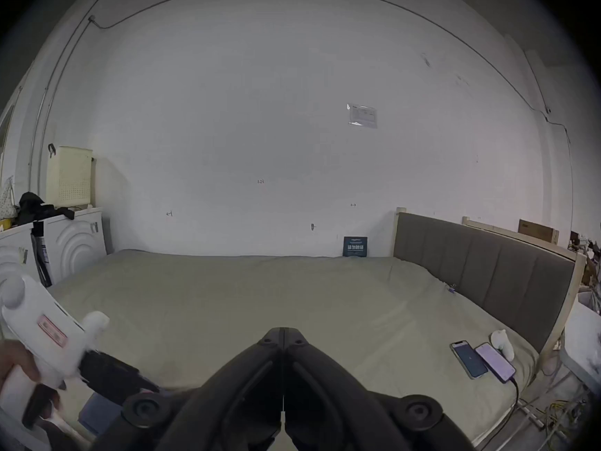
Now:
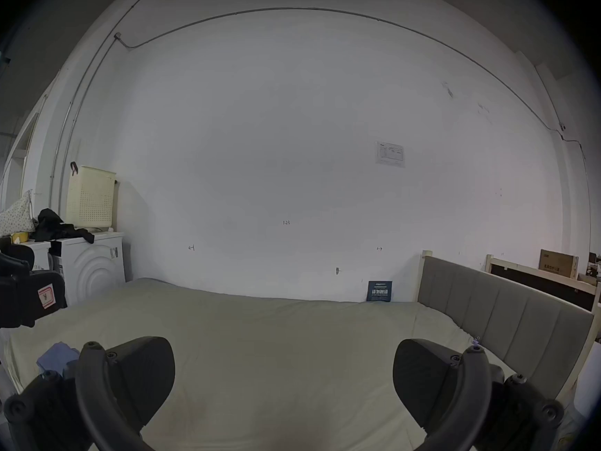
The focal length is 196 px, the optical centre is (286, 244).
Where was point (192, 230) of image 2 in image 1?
[169, 196]
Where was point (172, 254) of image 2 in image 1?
[150, 222]
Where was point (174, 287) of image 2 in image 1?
[154, 254]
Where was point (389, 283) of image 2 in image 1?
[365, 239]
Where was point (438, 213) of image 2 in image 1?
[412, 173]
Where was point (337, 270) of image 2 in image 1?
[312, 226]
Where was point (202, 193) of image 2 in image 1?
[177, 159]
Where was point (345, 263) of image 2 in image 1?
[319, 219]
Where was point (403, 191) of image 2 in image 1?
[376, 151]
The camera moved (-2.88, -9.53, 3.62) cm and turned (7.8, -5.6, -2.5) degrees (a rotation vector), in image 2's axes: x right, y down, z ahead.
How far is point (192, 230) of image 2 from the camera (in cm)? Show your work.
Same point in image 1: (169, 196)
Lens distortion: too large to triangulate
Depth ≈ 122.3 cm
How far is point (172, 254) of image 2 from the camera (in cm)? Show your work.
Same point in image 1: (150, 222)
Lens distortion: too large to triangulate
Depth ≈ 124.9 cm
